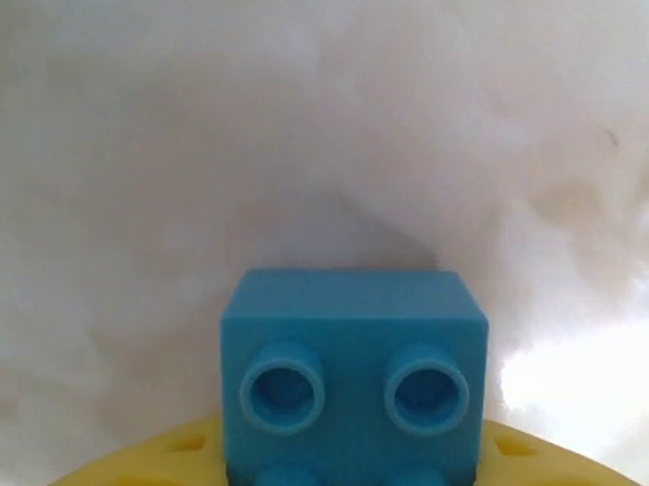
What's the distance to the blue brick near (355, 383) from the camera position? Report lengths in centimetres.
~7.2 cm
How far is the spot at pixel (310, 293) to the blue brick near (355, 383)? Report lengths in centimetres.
~1.4 cm
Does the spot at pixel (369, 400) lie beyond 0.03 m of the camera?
yes
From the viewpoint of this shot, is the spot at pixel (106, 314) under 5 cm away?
no
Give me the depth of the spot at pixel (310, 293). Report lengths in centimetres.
~8.0 cm
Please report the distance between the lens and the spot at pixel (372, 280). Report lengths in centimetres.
~8.4 cm
